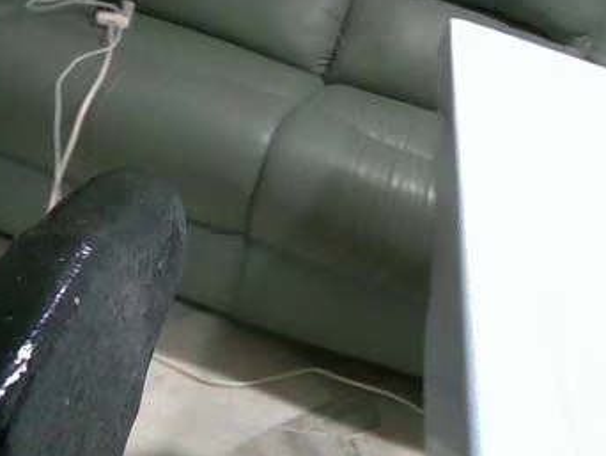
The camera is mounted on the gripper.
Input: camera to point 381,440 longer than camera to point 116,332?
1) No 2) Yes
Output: 2
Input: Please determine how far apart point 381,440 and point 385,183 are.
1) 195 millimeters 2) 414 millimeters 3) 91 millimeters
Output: 2
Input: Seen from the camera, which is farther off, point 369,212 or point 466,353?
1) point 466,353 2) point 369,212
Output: 2
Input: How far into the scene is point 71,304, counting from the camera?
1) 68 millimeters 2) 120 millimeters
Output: 1
